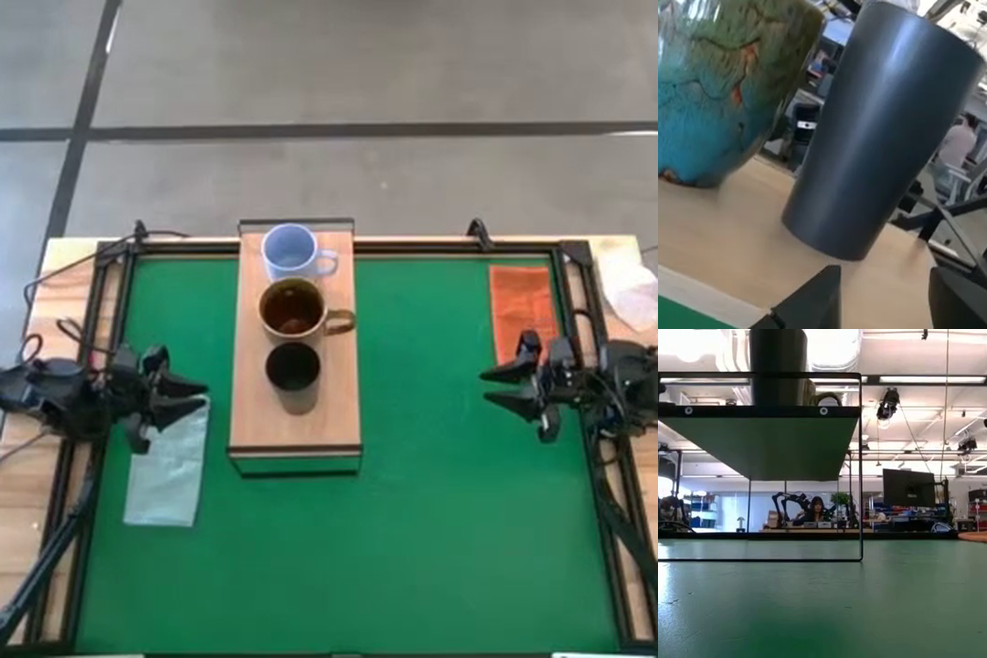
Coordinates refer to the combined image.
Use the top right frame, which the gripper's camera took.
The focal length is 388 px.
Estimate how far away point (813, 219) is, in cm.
23.3
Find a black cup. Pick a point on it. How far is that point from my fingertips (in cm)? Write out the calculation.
Where the fingertips would meet: at (887, 282), depth ~ 11.0 cm
Black cup: at (879, 129), depth ~ 20.5 cm
Forward = object depth - fingertip depth = 20.5 - 11.0 = 9.5 cm
Right of the fingertips ~ 0.4 cm
Down from the fingertips ~ -6.4 cm
Total distance = sqrt(forward**2 + right**2 + down**2) = sqrt(9.5**2 + 0.4**2 + (-6.4)**2) = 11.5 cm
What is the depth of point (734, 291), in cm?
16.0
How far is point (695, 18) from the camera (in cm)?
18.1
